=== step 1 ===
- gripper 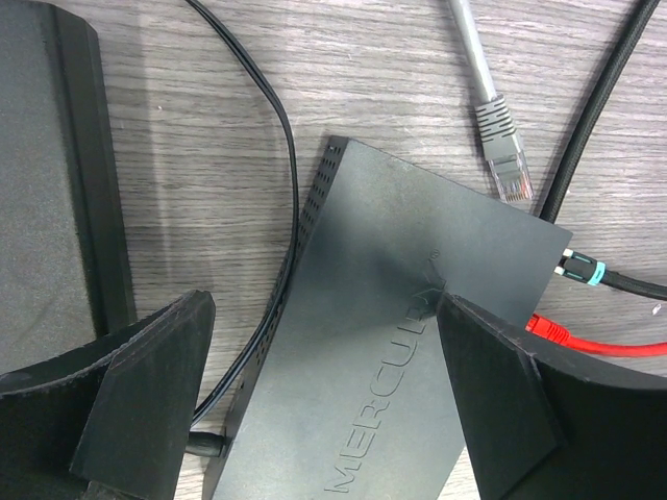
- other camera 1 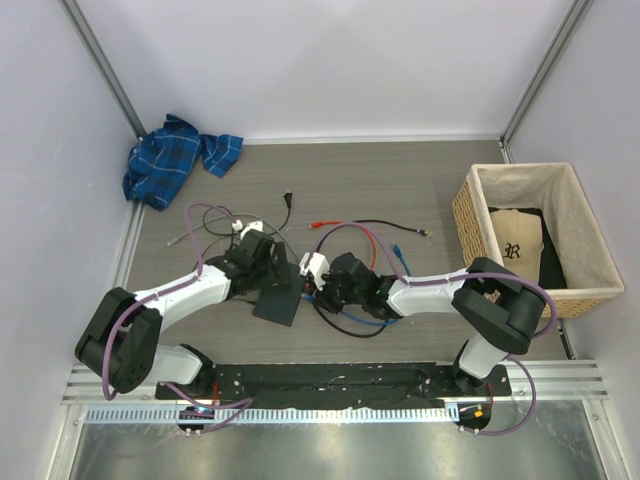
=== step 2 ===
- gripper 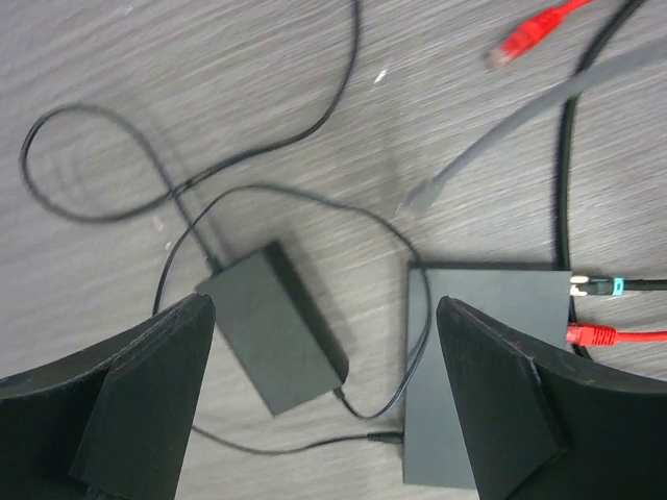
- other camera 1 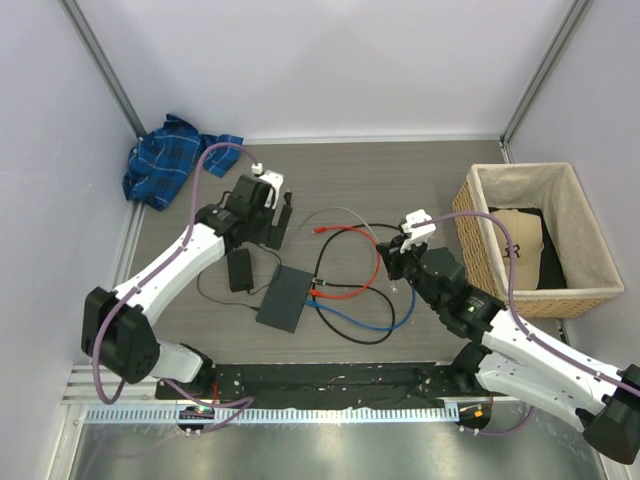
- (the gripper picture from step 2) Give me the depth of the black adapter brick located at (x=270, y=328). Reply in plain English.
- The distance from the camera to the black adapter brick located at (x=270, y=328) is 0.265 m.
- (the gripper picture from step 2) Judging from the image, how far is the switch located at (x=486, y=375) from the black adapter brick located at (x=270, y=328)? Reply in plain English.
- The direct distance between the switch located at (x=486, y=375) and the black adapter brick located at (x=270, y=328) works out to 0.183 m.
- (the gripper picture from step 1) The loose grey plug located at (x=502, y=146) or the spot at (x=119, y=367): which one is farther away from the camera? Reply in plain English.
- For the loose grey plug located at (x=502, y=146) versus the spot at (x=119, y=367), the deeper object is the loose grey plug located at (x=502, y=146).
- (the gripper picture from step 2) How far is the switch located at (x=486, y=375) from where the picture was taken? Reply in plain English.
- From where the picture was taken, the switch located at (x=486, y=375) is about 0.102 m away.
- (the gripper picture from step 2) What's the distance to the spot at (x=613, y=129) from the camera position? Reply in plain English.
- The spot at (x=613, y=129) sits 0.250 m from the camera.
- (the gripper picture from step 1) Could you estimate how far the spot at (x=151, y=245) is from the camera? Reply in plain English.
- Along the camera's viewing axis, the spot at (x=151, y=245) is 0.146 m out.
